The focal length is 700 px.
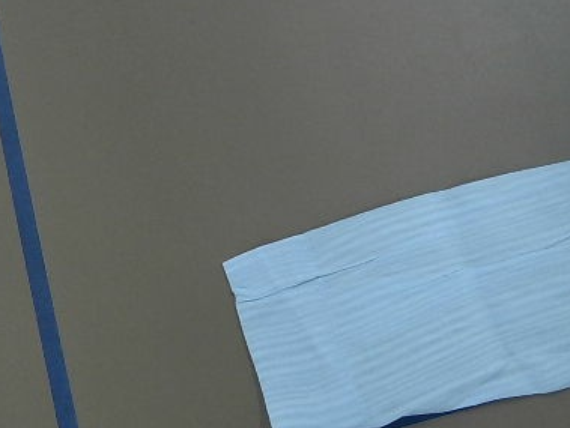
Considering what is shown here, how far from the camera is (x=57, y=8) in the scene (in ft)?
1.367

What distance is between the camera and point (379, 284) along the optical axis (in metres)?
0.395

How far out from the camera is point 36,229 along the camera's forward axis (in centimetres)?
38.0

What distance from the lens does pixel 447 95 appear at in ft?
1.425

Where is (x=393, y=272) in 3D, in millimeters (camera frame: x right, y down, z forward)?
(61, 33, 398)

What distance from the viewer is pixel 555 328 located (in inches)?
15.80

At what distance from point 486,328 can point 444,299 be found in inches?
1.10

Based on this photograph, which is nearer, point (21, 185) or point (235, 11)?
point (21, 185)

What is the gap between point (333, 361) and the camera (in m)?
0.380

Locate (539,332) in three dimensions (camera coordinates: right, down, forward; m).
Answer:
(0.143, 0.067, 0.400)

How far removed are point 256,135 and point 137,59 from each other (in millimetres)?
84

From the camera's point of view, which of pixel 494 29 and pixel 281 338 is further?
pixel 494 29

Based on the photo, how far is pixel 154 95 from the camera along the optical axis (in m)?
0.410

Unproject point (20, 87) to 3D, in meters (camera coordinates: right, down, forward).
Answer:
(-0.153, -0.073, 0.400)

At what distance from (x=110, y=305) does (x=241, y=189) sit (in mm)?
98

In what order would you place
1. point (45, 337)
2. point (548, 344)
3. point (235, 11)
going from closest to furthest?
point (45, 337) < point (548, 344) < point (235, 11)

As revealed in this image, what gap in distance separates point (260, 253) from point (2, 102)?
17.2cm

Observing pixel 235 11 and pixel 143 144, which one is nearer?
pixel 143 144

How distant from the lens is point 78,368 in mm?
363

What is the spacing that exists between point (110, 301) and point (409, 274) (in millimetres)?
168

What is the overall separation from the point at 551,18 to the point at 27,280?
0.357 meters

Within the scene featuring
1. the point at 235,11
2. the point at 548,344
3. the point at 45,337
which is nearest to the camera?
the point at 45,337

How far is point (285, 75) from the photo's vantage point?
0.424m
